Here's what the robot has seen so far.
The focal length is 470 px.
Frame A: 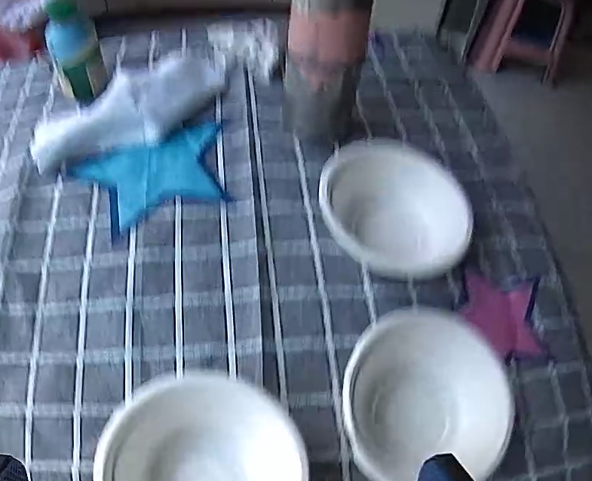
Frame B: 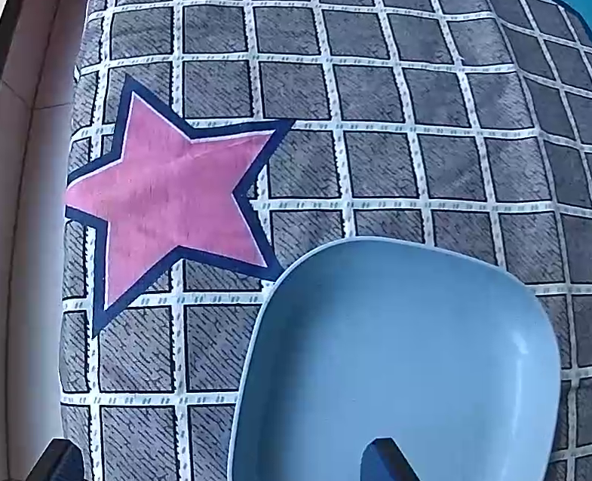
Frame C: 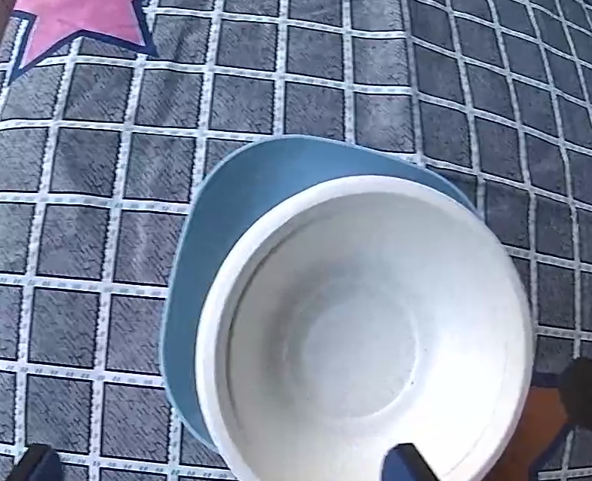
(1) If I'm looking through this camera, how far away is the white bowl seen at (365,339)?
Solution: 0.210 m
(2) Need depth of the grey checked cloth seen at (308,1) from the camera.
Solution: 0.270 m
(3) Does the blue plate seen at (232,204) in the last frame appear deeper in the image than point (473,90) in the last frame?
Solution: No
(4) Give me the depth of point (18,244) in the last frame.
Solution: 0.200 m
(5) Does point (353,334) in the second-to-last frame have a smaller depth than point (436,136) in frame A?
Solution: Yes
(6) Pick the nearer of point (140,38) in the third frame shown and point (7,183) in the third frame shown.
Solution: Point (7,183) in the third frame shown
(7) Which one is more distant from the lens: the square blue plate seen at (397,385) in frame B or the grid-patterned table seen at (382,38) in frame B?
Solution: The grid-patterned table
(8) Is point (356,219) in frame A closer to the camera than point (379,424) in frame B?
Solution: No
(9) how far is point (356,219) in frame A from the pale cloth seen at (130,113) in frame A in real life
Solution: 0.235 m
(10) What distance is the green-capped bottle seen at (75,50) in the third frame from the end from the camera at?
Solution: 0.411 m
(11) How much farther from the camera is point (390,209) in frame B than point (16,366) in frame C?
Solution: 0.076 m
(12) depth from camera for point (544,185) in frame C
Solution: 0.266 m
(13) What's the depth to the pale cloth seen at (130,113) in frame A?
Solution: 0.419 m
